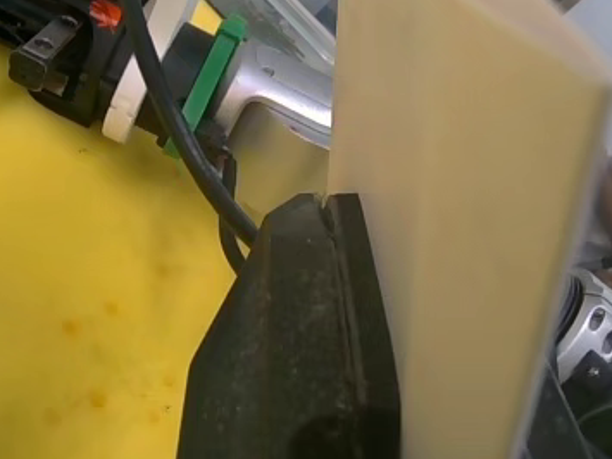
distance from camera to point [190, 116]?
1. 12.9 centimeters 2. 24.3 centimeters
-> 2
Looking at this photo, would you say point [157, 354] is nearer to the camera than point [181, 442]?
1. No 2. Yes
-> 1
Tell me the distance from the viewpoint to point [204, 125].
1. 25.3 centimeters 2. 11.8 centimeters
-> 1
